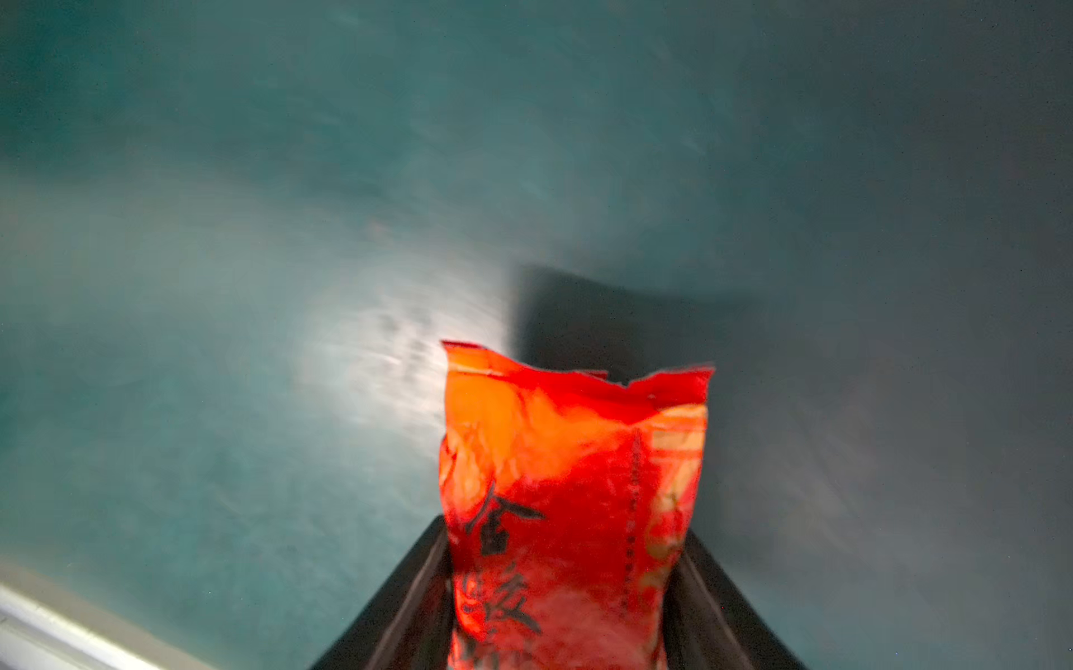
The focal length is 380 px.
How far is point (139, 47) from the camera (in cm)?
10.6
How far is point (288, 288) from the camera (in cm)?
11.3
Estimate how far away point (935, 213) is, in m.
0.085
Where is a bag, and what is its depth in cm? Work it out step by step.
Position in the image: (568, 484)
Endpoints: (442, 505), (687, 529)
Apparent size = √((687 - 442)² + (529 - 505)²) = 246 px
Real size ≈ 5.1 cm
Distance = focal length × real size / apparent size = 380 × 5.1 / 246 = 7.9 cm
